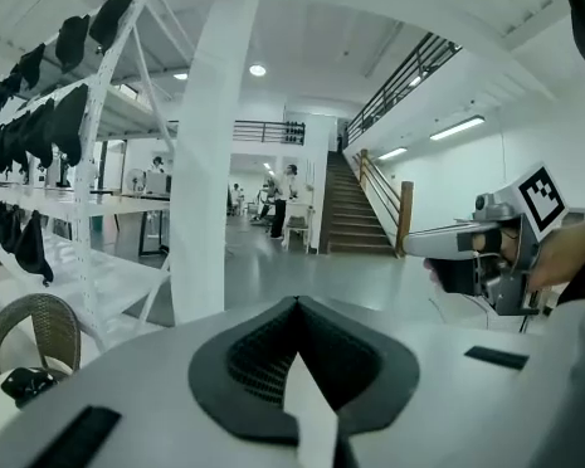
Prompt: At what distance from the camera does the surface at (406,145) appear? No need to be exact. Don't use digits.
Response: Four hundred nine centimetres.

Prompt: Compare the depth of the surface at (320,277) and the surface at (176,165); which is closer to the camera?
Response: The surface at (176,165).

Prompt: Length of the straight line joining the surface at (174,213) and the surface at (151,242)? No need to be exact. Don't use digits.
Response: Two hundred two centimetres.

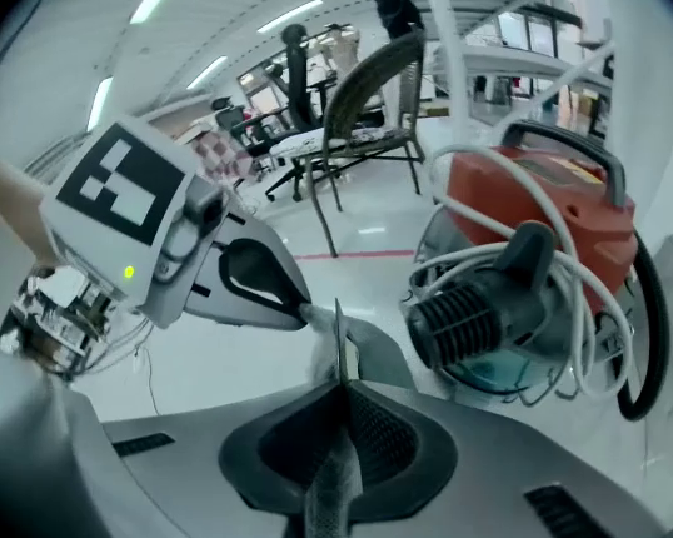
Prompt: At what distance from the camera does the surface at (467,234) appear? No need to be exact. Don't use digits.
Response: Fifteen centimetres.

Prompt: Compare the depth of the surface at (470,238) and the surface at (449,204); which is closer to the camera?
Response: The surface at (449,204).

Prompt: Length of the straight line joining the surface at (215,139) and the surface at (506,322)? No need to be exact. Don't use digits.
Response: One hundred twenty centimetres.

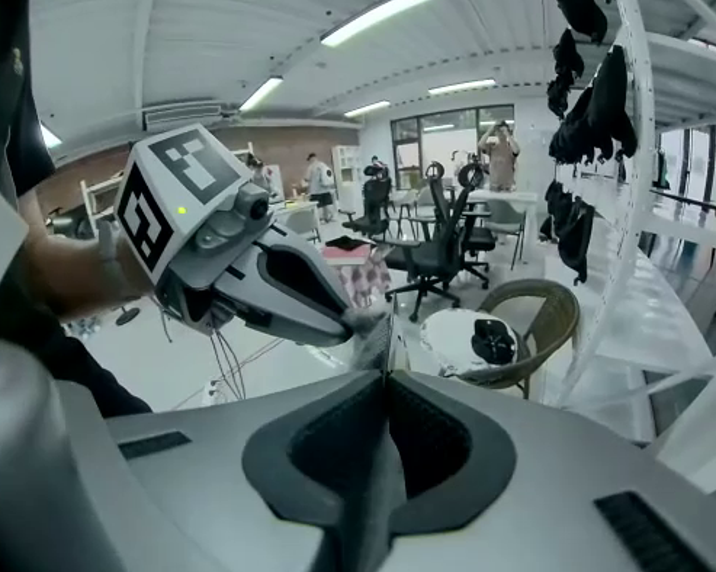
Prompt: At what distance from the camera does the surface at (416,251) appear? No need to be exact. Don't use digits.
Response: One hundred sixty-one centimetres.

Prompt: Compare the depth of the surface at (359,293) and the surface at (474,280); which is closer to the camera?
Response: The surface at (359,293).

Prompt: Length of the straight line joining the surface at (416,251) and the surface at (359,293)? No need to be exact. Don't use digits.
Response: Sixty-five centimetres.

